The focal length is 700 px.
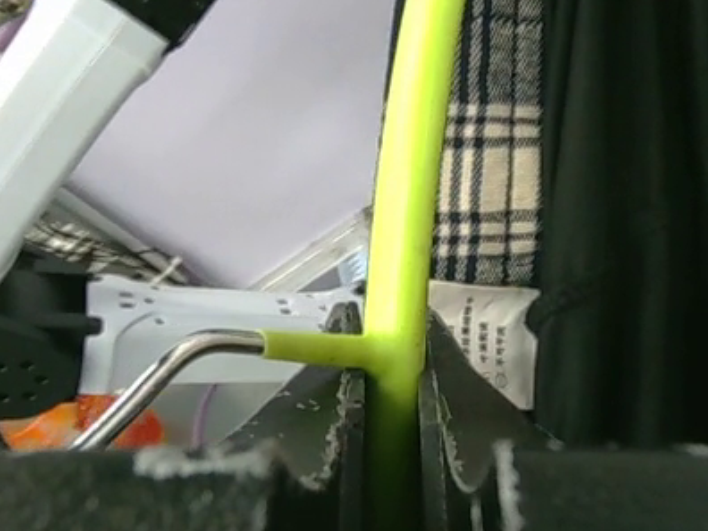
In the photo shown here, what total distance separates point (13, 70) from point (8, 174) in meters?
0.054

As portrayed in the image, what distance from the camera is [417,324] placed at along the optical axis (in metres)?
0.114

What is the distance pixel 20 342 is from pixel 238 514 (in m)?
0.397

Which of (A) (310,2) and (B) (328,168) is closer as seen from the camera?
(A) (310,2)

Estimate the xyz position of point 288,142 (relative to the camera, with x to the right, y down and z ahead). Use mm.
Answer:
(-71, -136, 774)

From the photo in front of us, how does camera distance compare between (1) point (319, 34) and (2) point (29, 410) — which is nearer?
(2) point (29, 410)

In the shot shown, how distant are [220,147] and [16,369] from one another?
40.8 centimetres

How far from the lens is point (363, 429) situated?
99 millimetres

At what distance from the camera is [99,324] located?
434 millimetres

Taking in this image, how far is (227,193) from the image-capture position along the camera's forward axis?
811 millimetres

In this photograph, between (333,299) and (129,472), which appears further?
(333,299)

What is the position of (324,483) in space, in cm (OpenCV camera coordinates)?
(-0.3, 1.9, 6.3)

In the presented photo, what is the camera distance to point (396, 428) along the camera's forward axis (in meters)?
0.106

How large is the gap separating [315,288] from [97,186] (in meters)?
0.265

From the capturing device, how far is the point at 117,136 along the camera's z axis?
0.740 meters

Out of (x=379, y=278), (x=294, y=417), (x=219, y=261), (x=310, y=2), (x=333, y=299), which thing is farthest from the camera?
(x=219, y=261)

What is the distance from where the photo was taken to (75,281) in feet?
1.497

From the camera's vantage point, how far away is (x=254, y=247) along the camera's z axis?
2.855ft

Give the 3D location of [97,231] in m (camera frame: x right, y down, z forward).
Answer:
(-0.282, -0.038, 0.793)

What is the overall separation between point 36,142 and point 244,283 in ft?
1.843

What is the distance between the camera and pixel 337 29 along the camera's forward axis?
69.2 centimetres

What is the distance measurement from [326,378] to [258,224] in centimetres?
75.4

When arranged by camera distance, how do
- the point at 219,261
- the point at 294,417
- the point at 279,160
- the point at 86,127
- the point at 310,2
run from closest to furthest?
the point at 294,417, the point at 86,127, the point at 310,2, the point at 279,160, the point at 219,261
